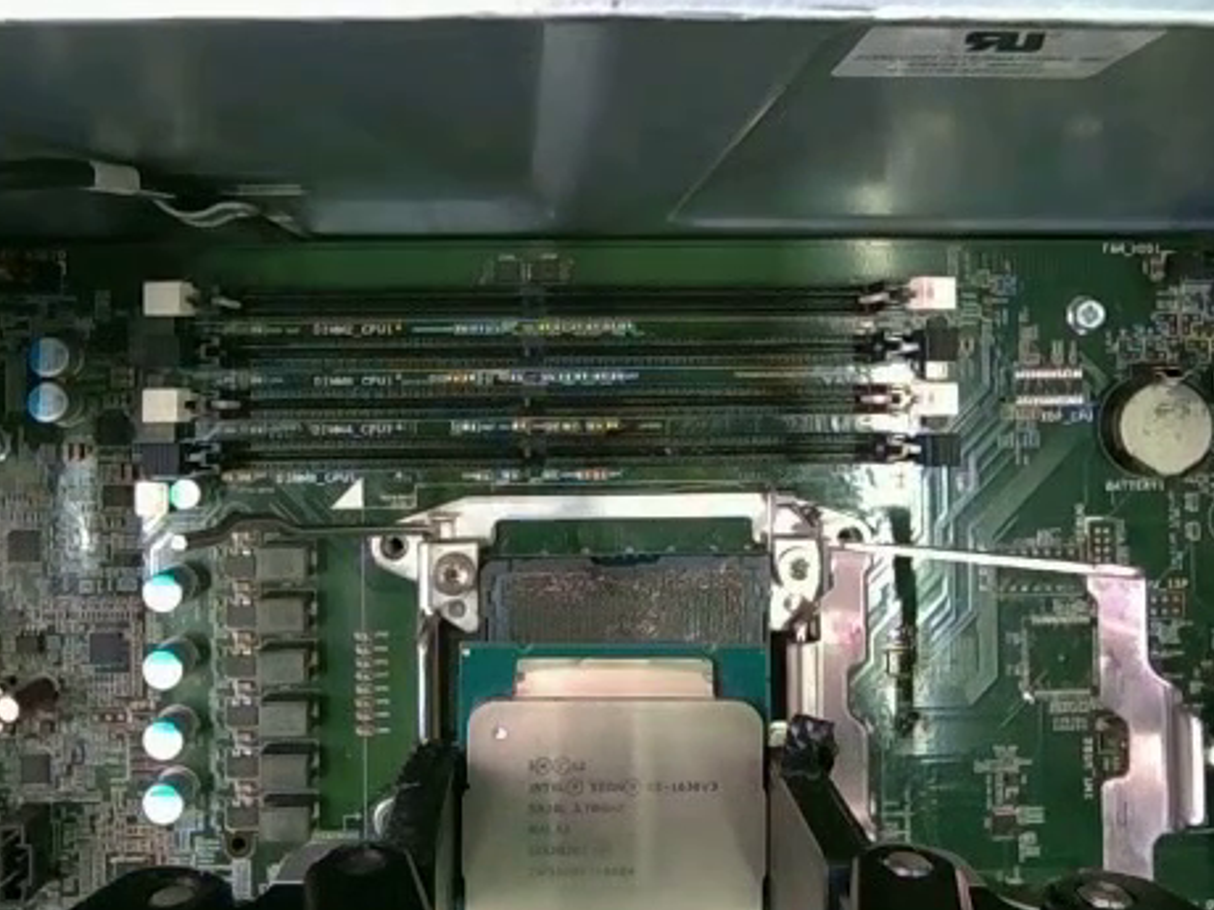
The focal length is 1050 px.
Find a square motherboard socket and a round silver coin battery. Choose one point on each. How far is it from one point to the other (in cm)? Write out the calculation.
Square motherboard socket: pixel (621, 576), depth ≈ 21.3 cm
Round silver coin battery: pixel (1159, 423), depth ≈ 21.6 cm
Offset in the image plane ≈ 11.7 cm
Depth offset = 21.6 − 21.3 = 0.3 cm
Total distance = √(offset in the image plane² + depth offset²) = √(11.7² + 0.3²) = 11.7 cm
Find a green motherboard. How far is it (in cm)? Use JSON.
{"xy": [1030, 679], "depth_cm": 21.9}
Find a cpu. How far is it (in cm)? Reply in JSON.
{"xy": [613, 848], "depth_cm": 14.8}
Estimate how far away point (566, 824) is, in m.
0.149
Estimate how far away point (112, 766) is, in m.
0.211
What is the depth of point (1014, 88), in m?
0.123
